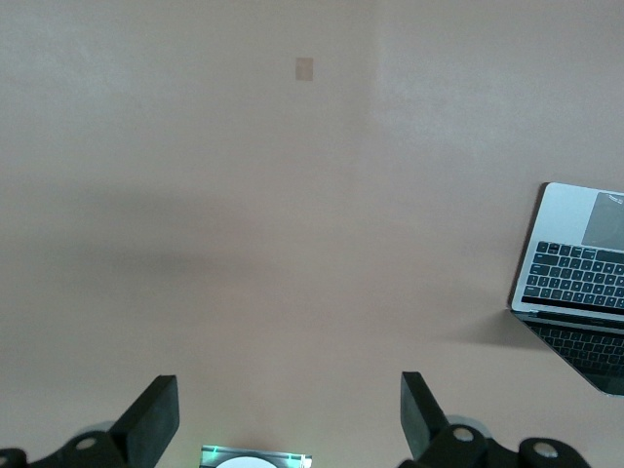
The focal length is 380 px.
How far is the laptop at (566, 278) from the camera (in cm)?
55.4
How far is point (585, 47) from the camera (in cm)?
52.1
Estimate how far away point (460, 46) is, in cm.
51.6
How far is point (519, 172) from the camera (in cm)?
56.1
